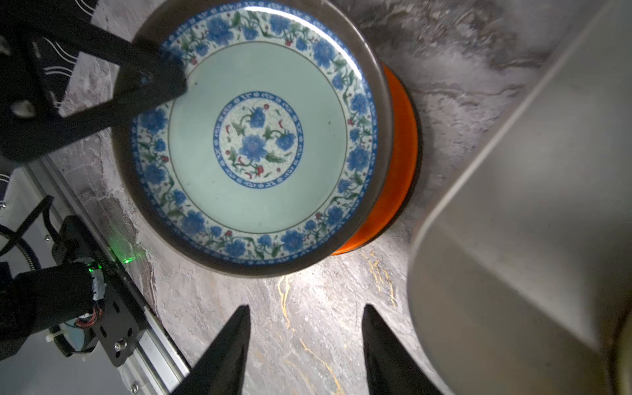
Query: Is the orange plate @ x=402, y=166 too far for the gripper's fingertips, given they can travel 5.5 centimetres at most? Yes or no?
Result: Yes
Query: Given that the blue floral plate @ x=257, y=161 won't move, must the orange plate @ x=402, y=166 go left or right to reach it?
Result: Left
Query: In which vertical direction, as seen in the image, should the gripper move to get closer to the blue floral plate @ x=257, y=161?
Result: Up
